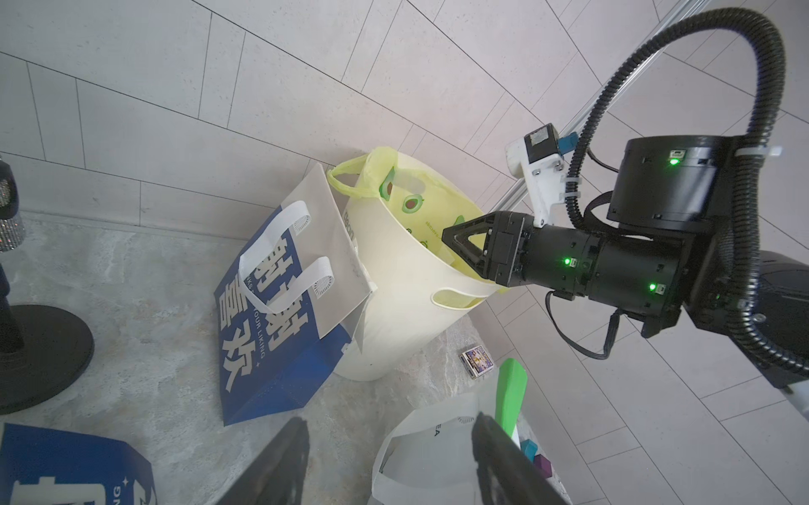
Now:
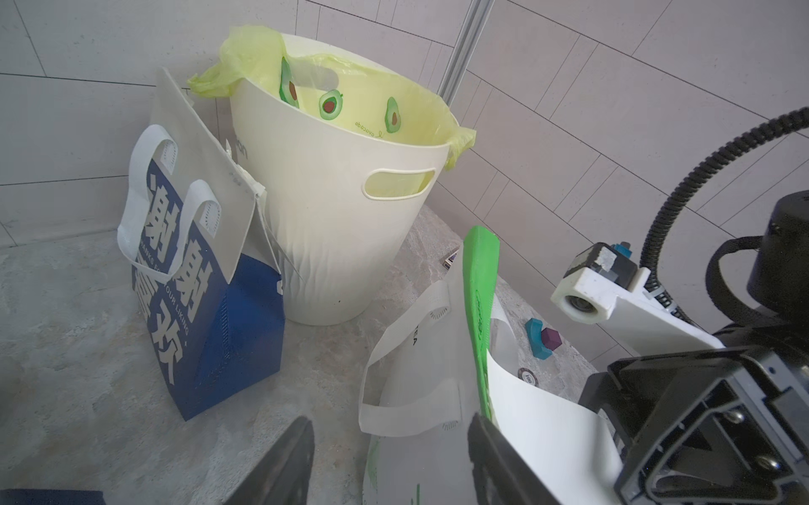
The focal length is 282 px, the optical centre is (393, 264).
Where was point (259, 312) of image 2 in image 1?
[319, 359]
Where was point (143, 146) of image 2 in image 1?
[289, 213]
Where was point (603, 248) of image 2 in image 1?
moved
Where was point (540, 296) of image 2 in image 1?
[540, 421]
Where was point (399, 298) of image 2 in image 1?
[415, 375]
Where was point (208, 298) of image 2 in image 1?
[295, 340]
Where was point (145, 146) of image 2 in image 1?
[291, 214]
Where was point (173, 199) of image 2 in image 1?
[290, 252]
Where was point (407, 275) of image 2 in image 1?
[425, 355]
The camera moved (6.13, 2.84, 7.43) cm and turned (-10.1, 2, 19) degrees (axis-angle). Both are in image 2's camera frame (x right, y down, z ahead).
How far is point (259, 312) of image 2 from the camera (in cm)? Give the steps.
Match in image 1: (319, 359)
Lens distortion: small
Corrected for the turn = (319, 359) rotated by (10.1, -2, -19) degrees = (338, 327)
Shift in x = 338 − 259 = 79 px
Pixels from centre = 338 − 393 = -55 px
Depth = (focal length × move right − pixels from centre × move ahead) ÷ shift = (282 × 6.13 − (-55) × 7.43) ÷ 79 = (1728.66 − (-408.65)) ÷ 79 = 2137.31 ÷ 79 = 27.1 cm
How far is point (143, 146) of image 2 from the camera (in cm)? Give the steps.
Match in image 1: (289, 213)
Lens distortion: small
Corrected for the turn = (289, 213) rotated by (10.1, -2, -19) degrees = (254, 200)
Shift in x = 254 − 143 = 111 px
Pixels from centre = 254 − 393 = -139 px
Depth = (focal length × move right − pixels from centre × move ahead) ÷ shift = (282 × 6.13 − (-139) × 7.43) ÷ 111 = (1728.66 − (-1032.77)) ÷ 111 = 2761.43 ÷ 111 = 24.9 cm
